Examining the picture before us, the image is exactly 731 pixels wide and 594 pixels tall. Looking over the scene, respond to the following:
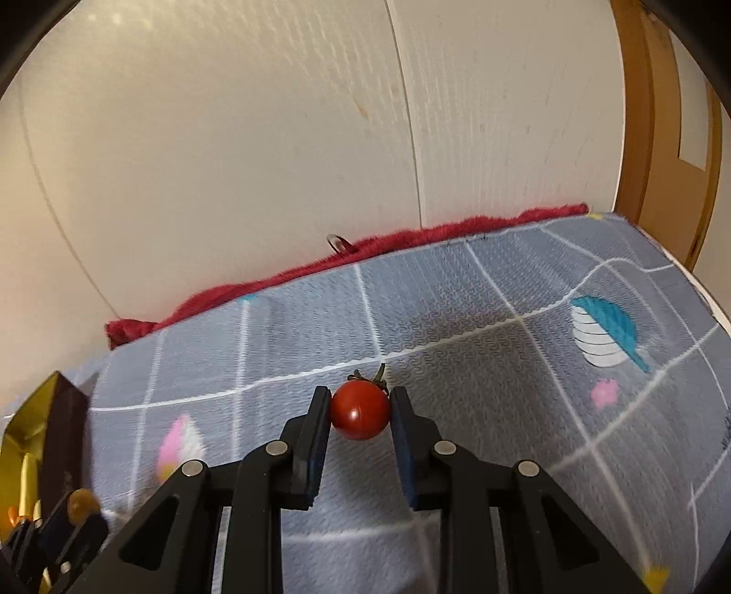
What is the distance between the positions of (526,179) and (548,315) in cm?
18.4

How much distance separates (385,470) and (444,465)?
0.072 m

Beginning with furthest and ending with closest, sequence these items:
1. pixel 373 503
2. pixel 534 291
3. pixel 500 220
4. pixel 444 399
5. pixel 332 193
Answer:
pixel 500 220
pixel 332 193
pixel 534 291
pixel 444 399
pixel 373 503

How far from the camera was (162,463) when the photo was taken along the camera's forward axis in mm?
146

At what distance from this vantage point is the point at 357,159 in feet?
0.721

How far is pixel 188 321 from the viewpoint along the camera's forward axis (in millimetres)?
246

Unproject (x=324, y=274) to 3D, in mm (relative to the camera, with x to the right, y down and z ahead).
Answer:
(-32, -40, 248)

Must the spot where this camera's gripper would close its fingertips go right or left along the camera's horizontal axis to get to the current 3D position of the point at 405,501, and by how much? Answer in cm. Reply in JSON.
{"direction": "right", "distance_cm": 2.1}

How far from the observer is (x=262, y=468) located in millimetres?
68

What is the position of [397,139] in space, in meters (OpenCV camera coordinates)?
(0.033, -0.160, 0.211)

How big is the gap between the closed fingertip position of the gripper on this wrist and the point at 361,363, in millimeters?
52

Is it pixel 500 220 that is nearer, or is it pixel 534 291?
pixel 534 291

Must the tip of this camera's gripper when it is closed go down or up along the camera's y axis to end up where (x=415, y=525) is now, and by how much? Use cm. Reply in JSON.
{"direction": "down", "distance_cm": 6.3}

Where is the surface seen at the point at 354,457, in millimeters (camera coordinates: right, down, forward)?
(-3, 75, 139)

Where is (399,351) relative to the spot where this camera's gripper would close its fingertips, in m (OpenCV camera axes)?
(0.025, -0.015, 0.053)

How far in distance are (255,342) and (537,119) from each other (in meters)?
0.362

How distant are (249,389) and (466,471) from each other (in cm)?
15.7

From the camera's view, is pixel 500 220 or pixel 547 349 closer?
pixel 547 349

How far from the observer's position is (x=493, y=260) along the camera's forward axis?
22.6 centimetres

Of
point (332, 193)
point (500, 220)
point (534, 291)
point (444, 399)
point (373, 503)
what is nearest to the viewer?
point (373, 503)

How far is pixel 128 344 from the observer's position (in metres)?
0.244

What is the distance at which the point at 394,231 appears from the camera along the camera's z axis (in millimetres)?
274

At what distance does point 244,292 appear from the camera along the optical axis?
0.848 ft

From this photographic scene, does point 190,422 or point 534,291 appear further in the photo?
point 534,291

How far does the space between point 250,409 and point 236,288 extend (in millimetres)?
139

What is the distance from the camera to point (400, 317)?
0.661ft

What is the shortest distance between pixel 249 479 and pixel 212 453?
11.9 centimetres
